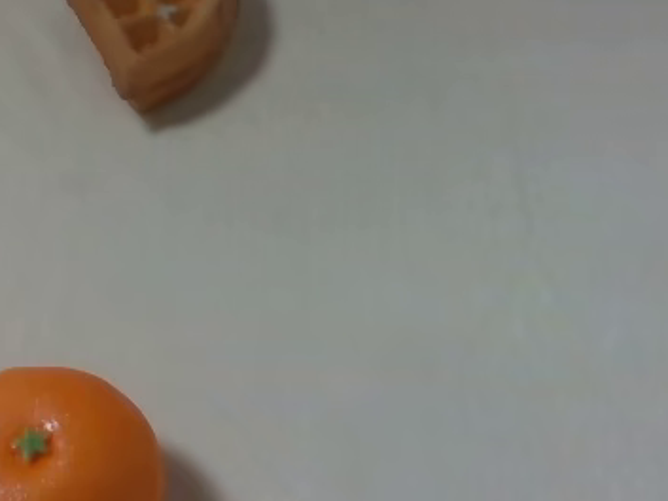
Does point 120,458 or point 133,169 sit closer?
point 120,458

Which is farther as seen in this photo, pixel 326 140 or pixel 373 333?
pixel 326 140

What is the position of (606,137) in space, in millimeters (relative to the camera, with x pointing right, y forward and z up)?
(123, 523, 52)

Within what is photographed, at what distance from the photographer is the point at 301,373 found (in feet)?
1.429

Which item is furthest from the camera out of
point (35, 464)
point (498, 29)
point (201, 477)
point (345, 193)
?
point (498, 29)

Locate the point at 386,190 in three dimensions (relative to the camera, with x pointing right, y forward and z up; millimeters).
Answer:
(23, 494, 26)

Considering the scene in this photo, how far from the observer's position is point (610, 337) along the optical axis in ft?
1.495

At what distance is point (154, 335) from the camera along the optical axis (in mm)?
442

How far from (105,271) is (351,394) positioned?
111mm

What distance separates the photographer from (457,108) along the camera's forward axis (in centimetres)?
52.8

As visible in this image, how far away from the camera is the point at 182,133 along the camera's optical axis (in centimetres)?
50.6

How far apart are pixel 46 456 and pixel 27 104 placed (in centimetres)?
21.3

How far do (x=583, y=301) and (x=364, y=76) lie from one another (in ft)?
0.496

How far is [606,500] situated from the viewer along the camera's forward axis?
0.413 m

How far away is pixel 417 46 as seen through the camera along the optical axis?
0.551m

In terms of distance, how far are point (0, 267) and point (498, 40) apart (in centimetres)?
25.8

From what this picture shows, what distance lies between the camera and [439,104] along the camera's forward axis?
0.528m

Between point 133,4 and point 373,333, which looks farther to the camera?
point 133,4

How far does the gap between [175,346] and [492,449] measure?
0.410 feet

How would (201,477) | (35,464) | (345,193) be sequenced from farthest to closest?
1. (345,193)
2. (201,477)
3. (35,464)

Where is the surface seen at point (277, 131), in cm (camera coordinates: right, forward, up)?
(-2.5, 51.1, 5.3)

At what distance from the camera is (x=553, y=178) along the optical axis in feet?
1.657

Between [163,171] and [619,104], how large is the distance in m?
0.213
